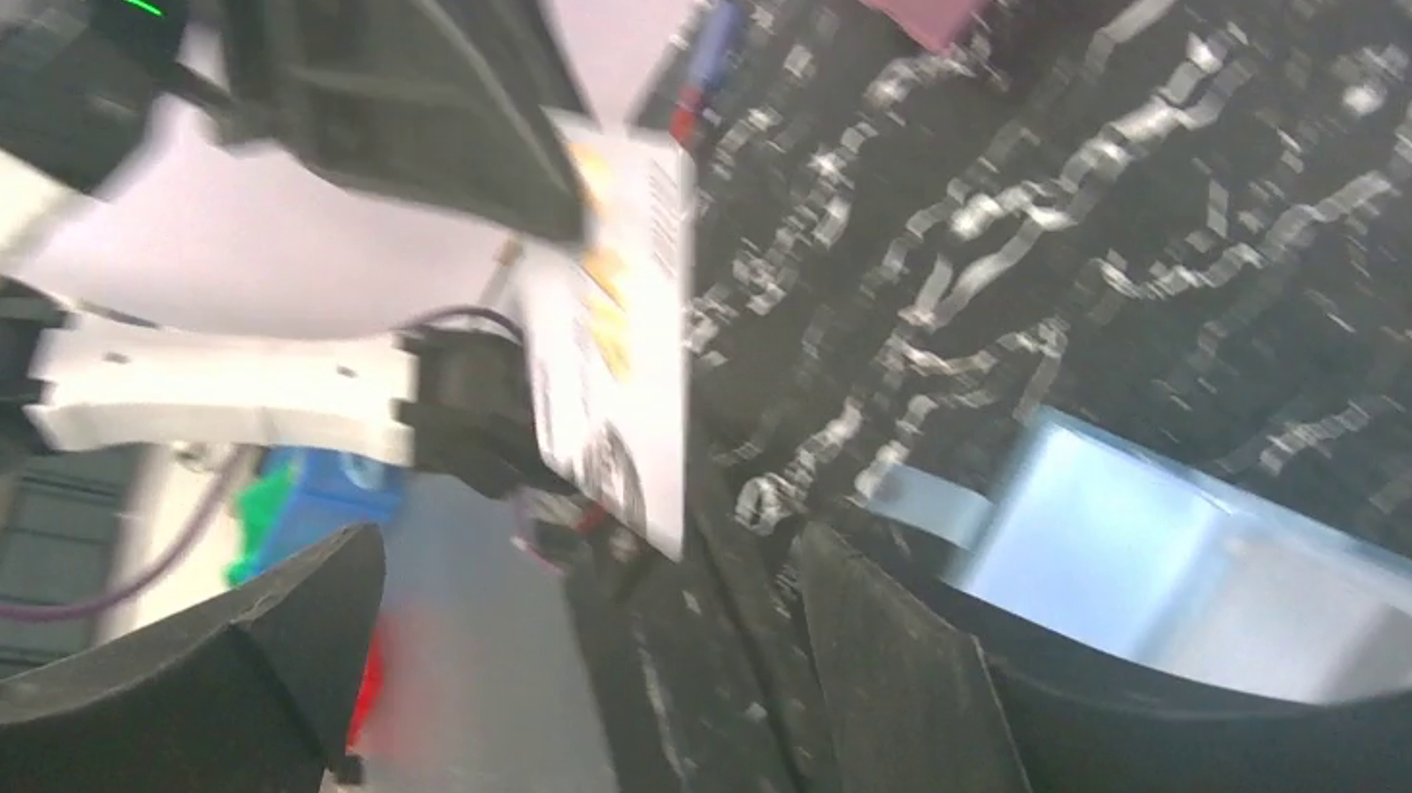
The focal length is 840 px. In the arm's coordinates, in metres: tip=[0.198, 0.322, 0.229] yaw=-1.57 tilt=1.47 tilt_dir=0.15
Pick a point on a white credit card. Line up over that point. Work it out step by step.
White credit card: pixel (608, 290)
Going straight down, the gripper lands at: (1165, 683)
Error right in the picture ≈ 0.004 m
Error up in the picture ≈ 0.054 m
Picture right, in the arm's axes = (cos(yaw), sin(yaw)) = (cos(-1.57), sin(-1.57)) = (0.001, -1.000)
Picture up, in the arm's axes = (-sin(yaw), cos(yaw)) = (1.000, 0.001)
Move = error right × picture right + error up × picture up = 0.004 × (0.001, -1.000) + 0.054 × (1.000, 0.001) = (0.054, -0.004) m
New position = tip + move = (0.198, 0.322) + (0.054, -0.004) = (0.252, 0.318) m
Length of the move = √(0.054² + (-0.004)²) = 0.054 m
Lined up already (within 0.02 m)? 0.054 ≥ 0.02, so no
